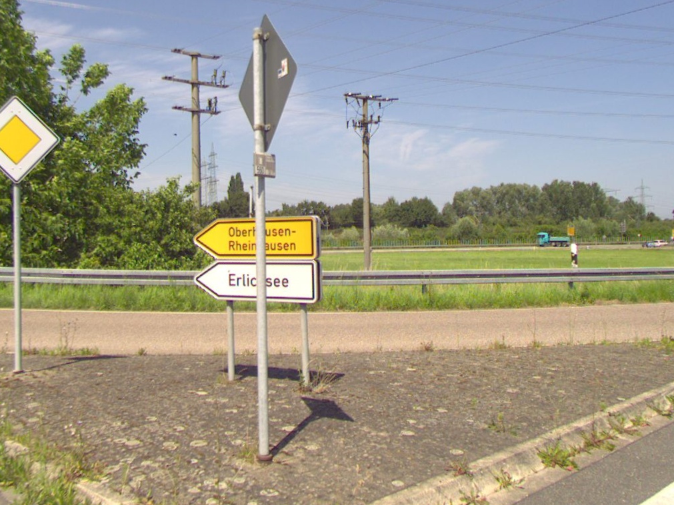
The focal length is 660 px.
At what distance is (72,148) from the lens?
17.0m

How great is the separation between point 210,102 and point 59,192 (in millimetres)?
34689

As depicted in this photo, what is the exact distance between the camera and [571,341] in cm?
897

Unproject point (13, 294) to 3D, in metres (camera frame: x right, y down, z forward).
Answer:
(-7.03, 0.89, 13.81)

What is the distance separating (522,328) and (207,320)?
5.28 m

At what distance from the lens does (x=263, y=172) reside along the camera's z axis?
3.88 metres

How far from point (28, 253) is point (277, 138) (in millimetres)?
14667

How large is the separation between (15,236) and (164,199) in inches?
154

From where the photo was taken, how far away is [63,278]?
13838 millimetres

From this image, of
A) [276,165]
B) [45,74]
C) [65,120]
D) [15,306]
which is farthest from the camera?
[45,74]

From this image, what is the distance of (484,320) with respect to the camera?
39.5 ft

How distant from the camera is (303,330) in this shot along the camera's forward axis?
1042 cm

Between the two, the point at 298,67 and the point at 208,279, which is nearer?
the point at 298,67

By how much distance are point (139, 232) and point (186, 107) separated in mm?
32692

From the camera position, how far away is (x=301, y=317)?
1240cm

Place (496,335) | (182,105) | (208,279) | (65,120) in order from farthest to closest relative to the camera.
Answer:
1. (182,105)
2. (65,120)
3. (496,335)
4. (208,279)

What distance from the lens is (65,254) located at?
17768 millimetres

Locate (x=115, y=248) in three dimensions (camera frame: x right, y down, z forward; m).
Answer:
(-5.88, -0.08, 17.03)

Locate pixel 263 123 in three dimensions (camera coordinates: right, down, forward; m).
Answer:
(-0.44, -0.74, 3.90)

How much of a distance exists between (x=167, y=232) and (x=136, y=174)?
7.93ft

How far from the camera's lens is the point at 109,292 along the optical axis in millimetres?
13445

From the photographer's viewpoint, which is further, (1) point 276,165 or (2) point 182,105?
(2) point 182,105
